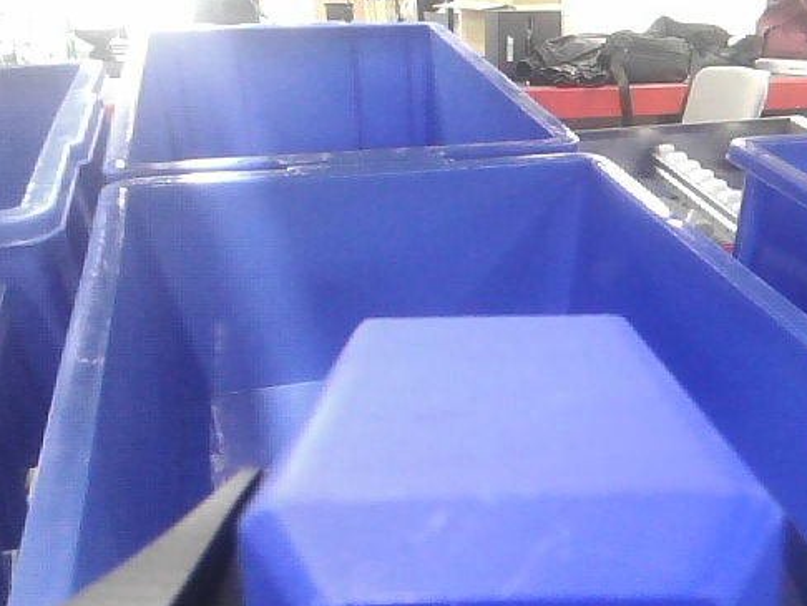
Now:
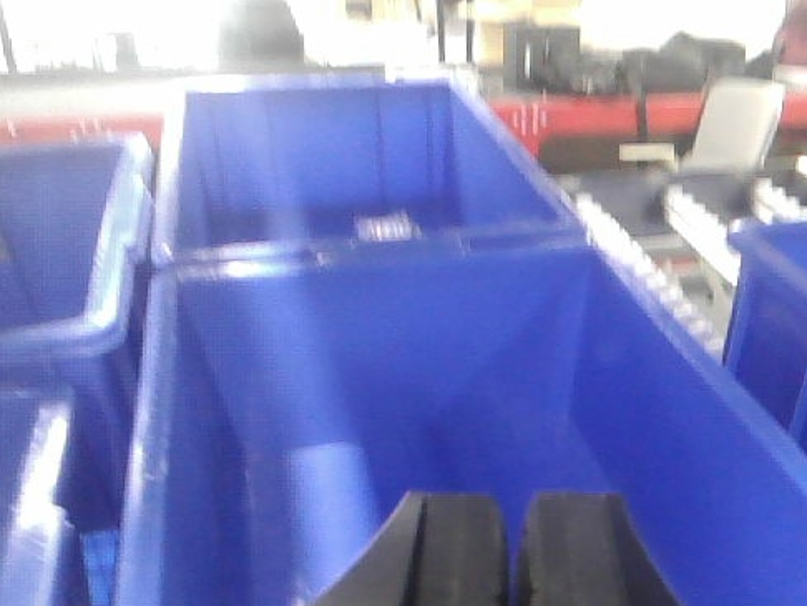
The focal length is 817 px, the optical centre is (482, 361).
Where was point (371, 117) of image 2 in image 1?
[347, 62]
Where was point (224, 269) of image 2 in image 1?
[183, 178]
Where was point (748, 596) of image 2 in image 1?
hidden
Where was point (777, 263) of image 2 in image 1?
[785, 171]
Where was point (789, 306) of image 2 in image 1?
[800, 214]
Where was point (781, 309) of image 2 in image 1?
[790, 220]
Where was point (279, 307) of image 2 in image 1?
[245, 221]
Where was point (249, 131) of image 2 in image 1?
[218, 77]
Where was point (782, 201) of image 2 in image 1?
hidden
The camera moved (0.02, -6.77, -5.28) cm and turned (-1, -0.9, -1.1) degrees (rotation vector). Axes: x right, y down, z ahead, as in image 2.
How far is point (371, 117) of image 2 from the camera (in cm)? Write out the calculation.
Match in image 1: (347, 62)
Lens distortion: small
Without the rotation = (347, 62) rotated by (1, 0.9, 1.1) degrees = (365, 44)
Shift in y = 44 - 117 = -73 px
Pixels from centre = 44 - 361 = -317 px
Depth = (focal length * move down - pixels from centre * move ahead) / shift = (817 * (-6.77) - (-317) * (-5.28)) / (-73) = (-5531.09 - 1673.76) / (-73) = -7204.85 / (-73) = 98.7 cm
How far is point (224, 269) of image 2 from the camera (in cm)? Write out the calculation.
Match in image 1: (183, 178)
Lens distortion: small
Without the rotation = (183, 178) rotated by (1, 0.9, 1.1) degrees = (200, 158)
Shift in y = 158 - 269 = -111 px
Pixels from centre = 158 - 361 = -203 px
Depth = (focal length * move down - pixels from centre * move ahead) / shift = (817 * (-6.77) - (-203) * (-5.28)) / (-111) = (-5531.09 - 1071.84) / (-111) = -6602.93 / (-111) = 59.5 cm
